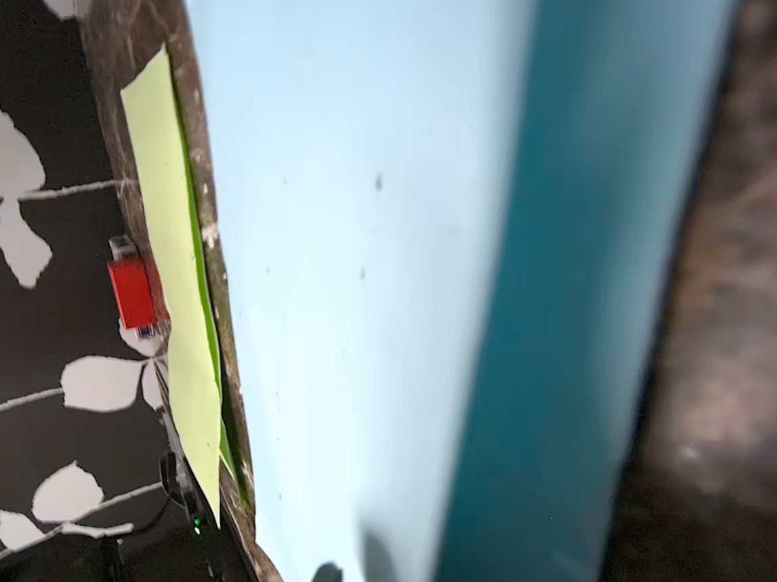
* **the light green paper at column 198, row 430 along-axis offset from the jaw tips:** 150 mm
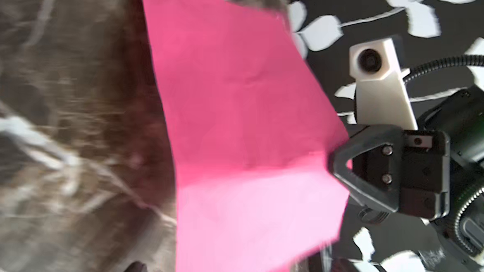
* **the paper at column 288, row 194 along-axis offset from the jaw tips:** 72 mm
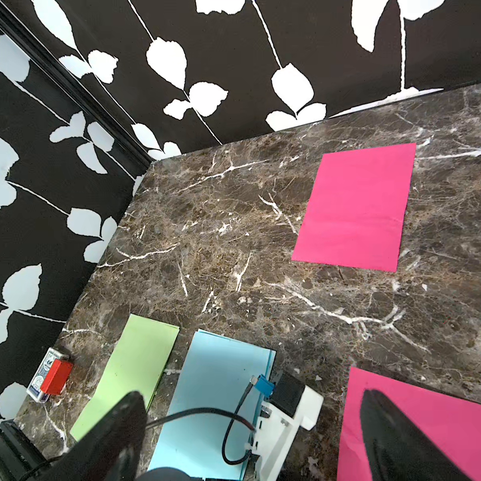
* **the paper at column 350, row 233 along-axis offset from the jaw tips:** 308 mm
